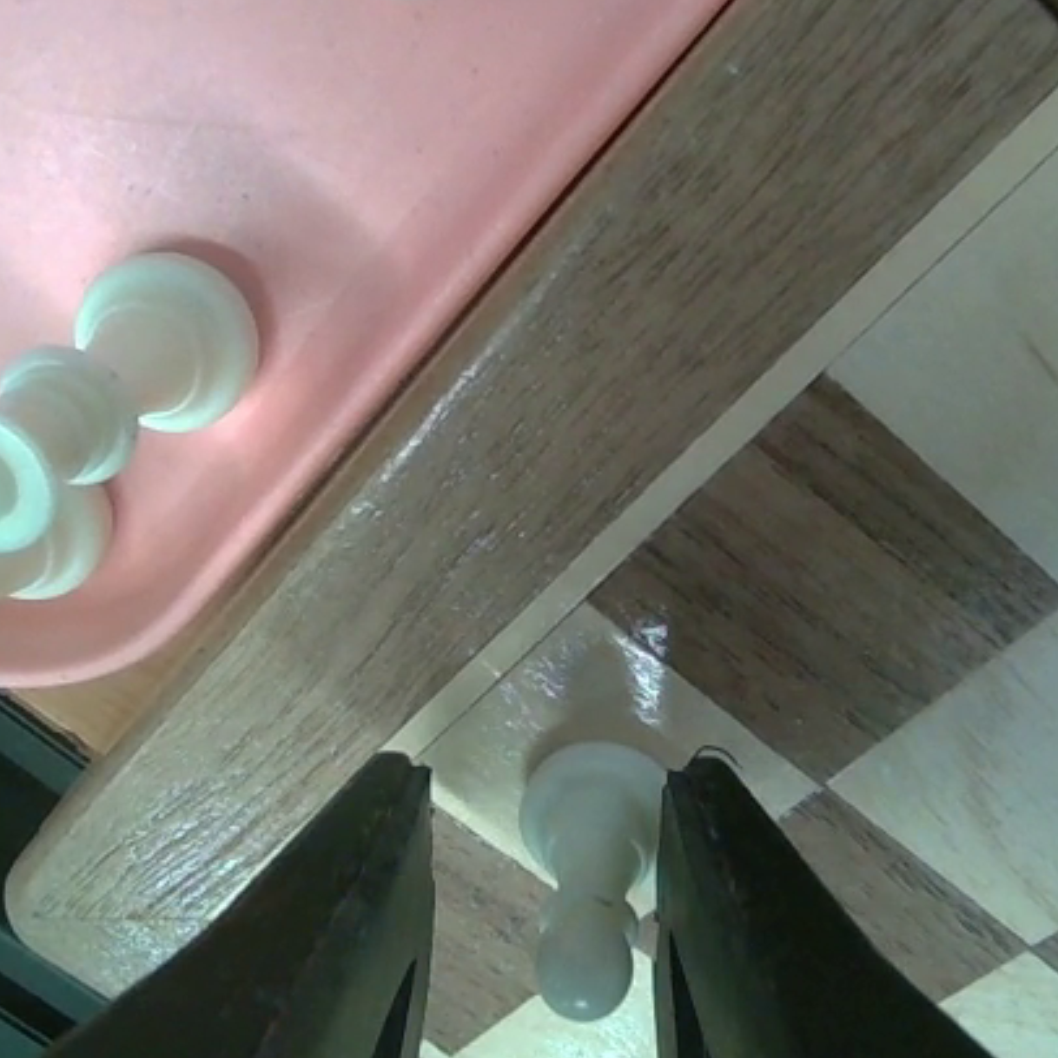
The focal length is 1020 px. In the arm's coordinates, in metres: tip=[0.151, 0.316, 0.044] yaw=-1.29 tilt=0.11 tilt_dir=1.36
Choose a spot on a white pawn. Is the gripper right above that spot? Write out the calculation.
White pawn: at (590, 806)
Going straight down, the gripper lands at: (554, 813)
Offset right in the image ≈ 0.003 m
Offset up in the image ≈ 0.001 m
Image right, in the arm's axes = (cos(yaw), sin(yaw)) = (cos(-1.29), sin(-1.29)) = (0.277, -0.961)
Image up, in the arm's axes = (-sin(yaw), cos(yaw)) = (0.961, 0.277)
Move = offset right × image right + offset up × image up = 0.003 × (0.277, -0.961) + 0.001 × (0.961, 0.277) = (0.002, -0.003) m
Goal = tip + move = (0.151, 0.316) + (0.002, -0.003) = (0.153, 0.313) m
Distance to move = √(0.002² + (-0.003)²) = 0.004 m
Lined up (within 0.02 m)? 0.004 < 0.02, so yes
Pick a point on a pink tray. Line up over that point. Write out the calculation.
Pink tray: at (134, 61)
Going straight down, the gripper lands at: (554, 813)
Offset right in the image ≈ -0.044 m
Offset up in the image ≈ 0.066 m
Image right, in the arm's axes = (cos(yaw), sin(yaw)) = (cos(-1.29), sin(-1.29)) = (0.277, -0.961)
Image up, in the arm's axes = (-sin(yaw), cos(yaw)) = (0.961, 0.277)
Move = offset right × image right + offset up × image up = -0.044 × (0.277, -0.961) + 0.066 × (0.961, 0.277) = (0.051, 0.061) m
Goal = tip + move = (0.151, 0.316) + (0.051, 0.061) = (0.202, 0.377) m
Distance to move = √(0.051² + 0.061²) = 0.080 m
Already lined up (within 0.02 m)? 0.080 ≥ 0.02, so no
